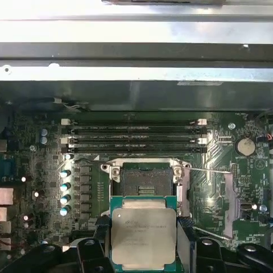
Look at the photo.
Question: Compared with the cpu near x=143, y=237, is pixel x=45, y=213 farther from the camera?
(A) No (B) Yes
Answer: (B)

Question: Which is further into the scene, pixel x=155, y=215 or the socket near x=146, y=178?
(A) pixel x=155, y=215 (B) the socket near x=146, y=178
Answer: (B)

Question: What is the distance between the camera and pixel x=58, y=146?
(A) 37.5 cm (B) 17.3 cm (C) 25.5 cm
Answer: (C)

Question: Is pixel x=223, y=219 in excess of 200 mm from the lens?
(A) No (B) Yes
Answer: (B)

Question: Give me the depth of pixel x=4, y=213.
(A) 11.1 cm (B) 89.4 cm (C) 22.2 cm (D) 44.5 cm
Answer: (C)

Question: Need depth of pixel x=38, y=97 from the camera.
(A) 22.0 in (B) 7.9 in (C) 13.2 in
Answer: (B)

